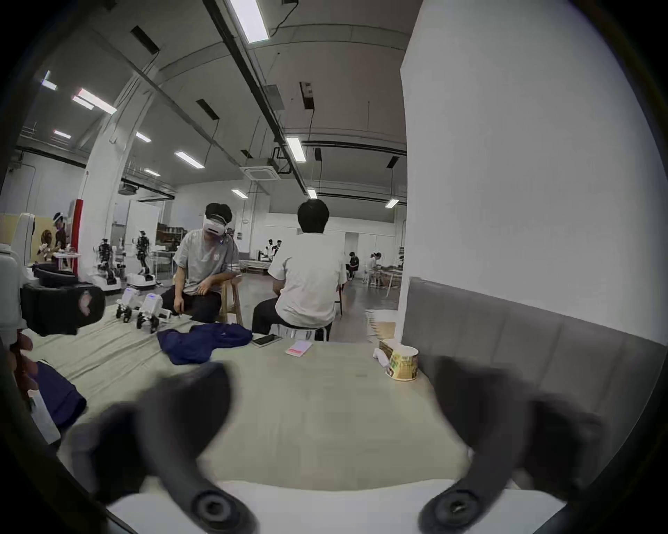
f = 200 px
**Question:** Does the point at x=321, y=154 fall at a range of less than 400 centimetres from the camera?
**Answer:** No.

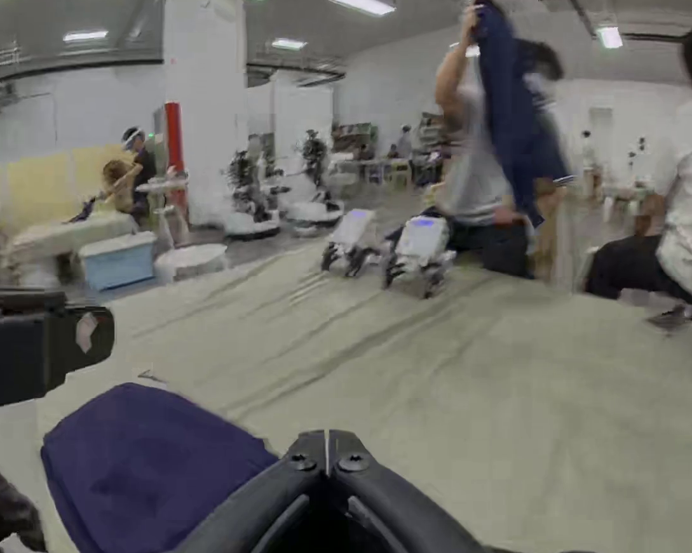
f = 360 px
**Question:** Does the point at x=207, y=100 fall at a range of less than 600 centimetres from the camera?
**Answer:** Yes.

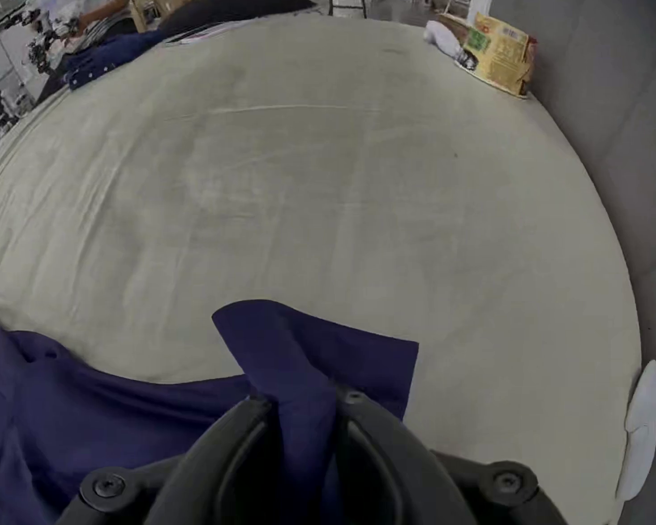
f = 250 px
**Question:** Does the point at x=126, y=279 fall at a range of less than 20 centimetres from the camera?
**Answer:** Yes.

